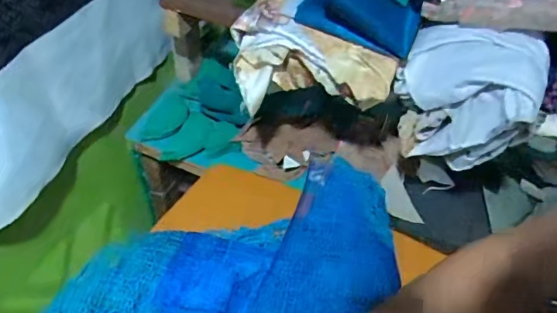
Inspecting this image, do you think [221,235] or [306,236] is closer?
[306,236]

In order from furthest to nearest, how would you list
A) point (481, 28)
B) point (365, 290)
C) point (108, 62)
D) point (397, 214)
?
point (108, 62) → point (397, 214) → point (481, 28) → point (365, 290)

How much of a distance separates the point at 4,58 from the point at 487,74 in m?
0.642

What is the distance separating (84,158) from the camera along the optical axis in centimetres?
101.4

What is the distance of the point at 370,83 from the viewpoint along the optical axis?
61.3 cm

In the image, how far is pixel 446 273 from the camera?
42.1cm

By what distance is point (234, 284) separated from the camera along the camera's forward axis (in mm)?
560

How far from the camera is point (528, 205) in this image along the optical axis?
802 millimetres

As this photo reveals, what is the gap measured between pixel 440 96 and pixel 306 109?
0.353 m

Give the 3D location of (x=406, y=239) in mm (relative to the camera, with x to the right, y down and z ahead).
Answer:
(187, 121, 662)

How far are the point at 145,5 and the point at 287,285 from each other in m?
0.631

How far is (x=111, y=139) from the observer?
104.8 cm

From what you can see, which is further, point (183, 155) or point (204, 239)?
point (183, 155)

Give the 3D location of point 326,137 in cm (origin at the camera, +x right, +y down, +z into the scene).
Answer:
(9.7, -3.8, 90.6)

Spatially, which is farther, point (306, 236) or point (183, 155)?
point (183, 155)

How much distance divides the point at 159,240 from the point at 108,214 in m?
0.533

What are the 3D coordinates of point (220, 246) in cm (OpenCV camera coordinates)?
(-7.5, 11.8, 59.6)

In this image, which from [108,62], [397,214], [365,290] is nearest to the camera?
[365,290]

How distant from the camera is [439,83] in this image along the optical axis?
576 millimetres

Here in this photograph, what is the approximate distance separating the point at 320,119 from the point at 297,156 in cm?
8.8

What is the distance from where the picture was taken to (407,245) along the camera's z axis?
25.85 inches

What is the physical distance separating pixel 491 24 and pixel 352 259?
35.2cm

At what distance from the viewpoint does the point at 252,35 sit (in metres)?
0.654
